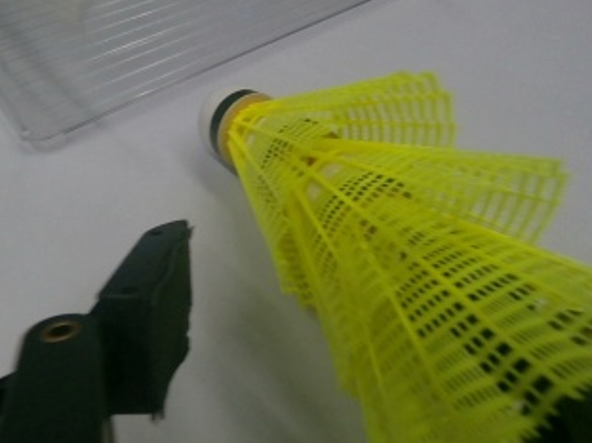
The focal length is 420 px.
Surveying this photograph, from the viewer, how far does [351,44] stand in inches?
8.32

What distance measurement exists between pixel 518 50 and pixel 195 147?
17.4 centimetres

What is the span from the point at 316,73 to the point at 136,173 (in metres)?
0.097

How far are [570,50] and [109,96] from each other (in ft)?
0.749

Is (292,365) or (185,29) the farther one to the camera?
(185,29)

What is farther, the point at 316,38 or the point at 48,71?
the point at 316,38

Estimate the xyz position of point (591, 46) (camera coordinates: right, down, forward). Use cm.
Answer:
(15.2, -9.1, 22.7)

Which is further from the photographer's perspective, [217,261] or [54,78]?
[54,78]

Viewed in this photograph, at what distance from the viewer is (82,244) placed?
0.420 feet

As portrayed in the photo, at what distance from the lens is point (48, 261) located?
0.123 m

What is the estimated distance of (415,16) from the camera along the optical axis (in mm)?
234

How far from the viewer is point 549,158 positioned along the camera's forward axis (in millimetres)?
170

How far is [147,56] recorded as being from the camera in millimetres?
191

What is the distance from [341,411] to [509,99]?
0.522 feet

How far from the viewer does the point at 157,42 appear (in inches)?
7.78

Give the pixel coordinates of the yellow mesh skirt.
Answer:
(431, 308)

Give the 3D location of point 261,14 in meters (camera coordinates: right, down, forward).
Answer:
(-0.019, -0.112, 0.221)

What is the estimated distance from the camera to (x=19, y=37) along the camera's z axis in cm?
19.3
